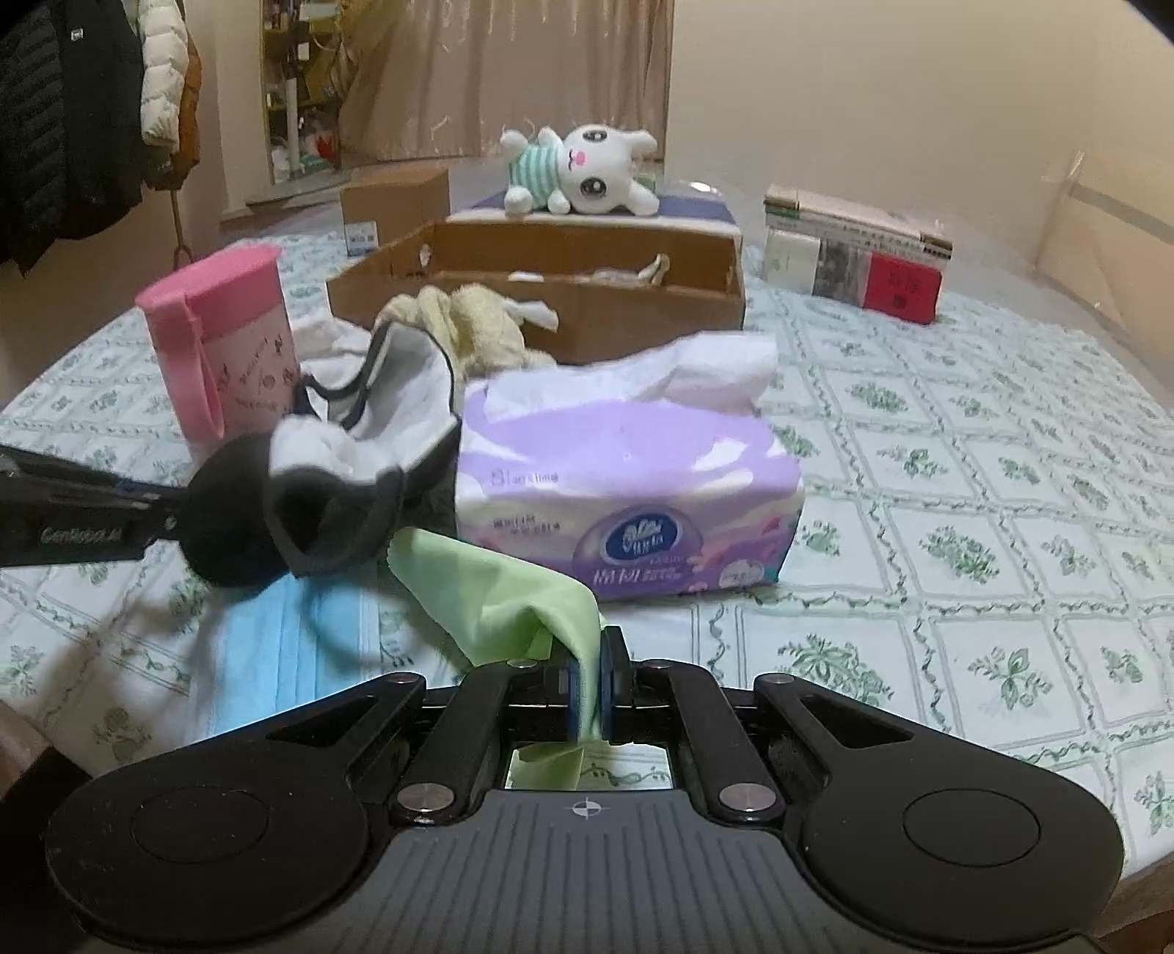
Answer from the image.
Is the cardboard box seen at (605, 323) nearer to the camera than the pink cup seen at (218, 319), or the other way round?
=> pink cup
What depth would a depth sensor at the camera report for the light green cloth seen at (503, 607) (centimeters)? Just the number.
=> 14.2
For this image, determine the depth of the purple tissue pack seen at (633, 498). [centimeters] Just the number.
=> 19.7
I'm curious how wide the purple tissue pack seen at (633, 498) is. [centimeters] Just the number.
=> 8.0
